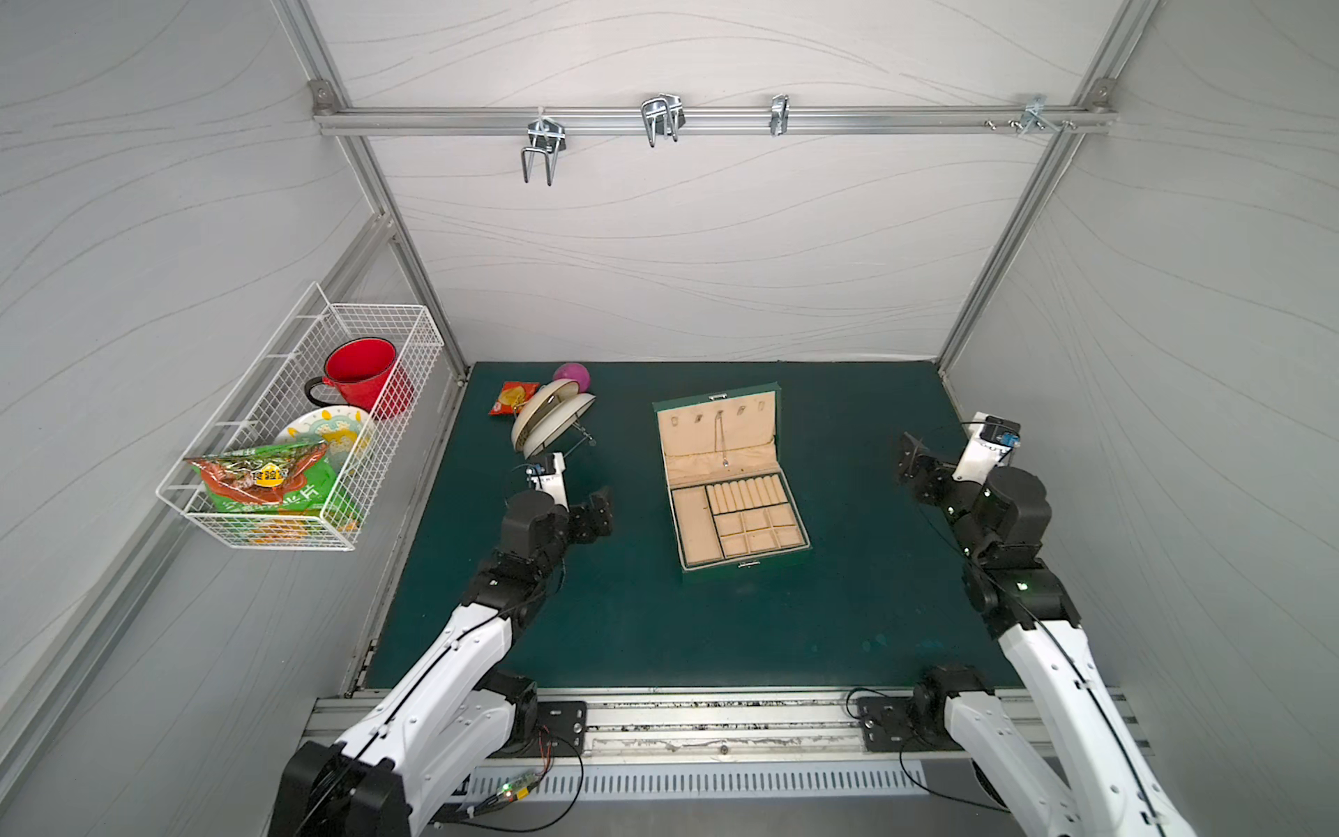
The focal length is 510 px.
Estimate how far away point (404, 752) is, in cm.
42.8
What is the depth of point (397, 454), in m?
0.692
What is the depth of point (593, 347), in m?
1.223
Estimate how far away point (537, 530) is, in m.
0.622
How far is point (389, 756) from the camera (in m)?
0.421
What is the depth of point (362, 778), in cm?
42.0
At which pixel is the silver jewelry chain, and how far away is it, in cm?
(726, 465), 96.5 cm
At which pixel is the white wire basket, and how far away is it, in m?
(365, 370), 0.673 m
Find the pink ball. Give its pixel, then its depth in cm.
(575, 372), 114.5 cm
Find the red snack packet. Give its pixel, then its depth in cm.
(512, 396), 114.8 cm
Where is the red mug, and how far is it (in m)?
(367, 374), 0.666 m
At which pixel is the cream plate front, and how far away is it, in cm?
(575, 410), 91.4 cm
